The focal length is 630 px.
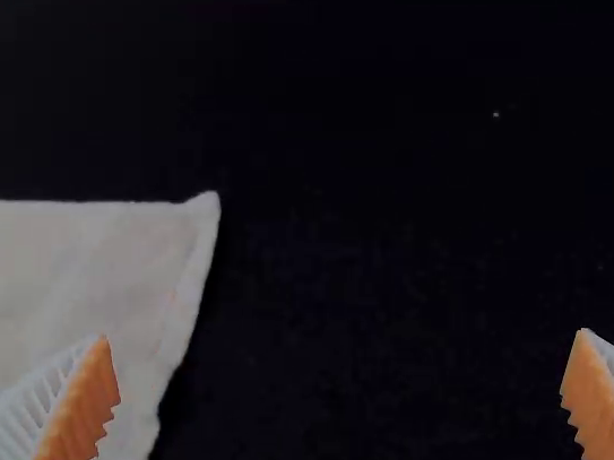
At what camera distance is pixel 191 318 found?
27.2 cm

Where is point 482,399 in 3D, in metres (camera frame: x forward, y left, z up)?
(0.225, -0.067, -0.065)

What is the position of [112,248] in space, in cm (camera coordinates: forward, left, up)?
(30.9, 10.1, -0.9)

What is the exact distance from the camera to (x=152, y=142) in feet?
1.160

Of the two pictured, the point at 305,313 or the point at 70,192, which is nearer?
the point at 305,313

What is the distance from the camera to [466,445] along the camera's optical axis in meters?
0.216

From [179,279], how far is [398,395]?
115mm

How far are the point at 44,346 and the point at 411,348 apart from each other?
17.6 centimetres

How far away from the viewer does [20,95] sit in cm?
43.5

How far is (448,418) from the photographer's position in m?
0.225

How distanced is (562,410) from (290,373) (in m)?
0.112

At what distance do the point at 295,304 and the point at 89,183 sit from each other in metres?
0.158

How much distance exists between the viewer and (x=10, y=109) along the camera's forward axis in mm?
428

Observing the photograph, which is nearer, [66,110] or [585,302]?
[585,302]

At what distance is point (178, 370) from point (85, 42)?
12.15 inches

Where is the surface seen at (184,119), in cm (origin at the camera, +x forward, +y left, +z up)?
(35.8, 7.2, 6.6)

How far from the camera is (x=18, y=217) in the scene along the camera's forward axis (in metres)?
0.348

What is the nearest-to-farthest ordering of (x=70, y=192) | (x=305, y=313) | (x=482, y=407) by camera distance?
(x=482, y=407), (x=305, y=313), (x=70, y=192)

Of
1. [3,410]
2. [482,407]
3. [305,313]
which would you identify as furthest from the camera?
[305,313]

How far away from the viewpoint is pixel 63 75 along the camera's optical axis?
0.431m

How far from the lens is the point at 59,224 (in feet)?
1.087

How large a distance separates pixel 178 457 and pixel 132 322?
6.8 centimetres
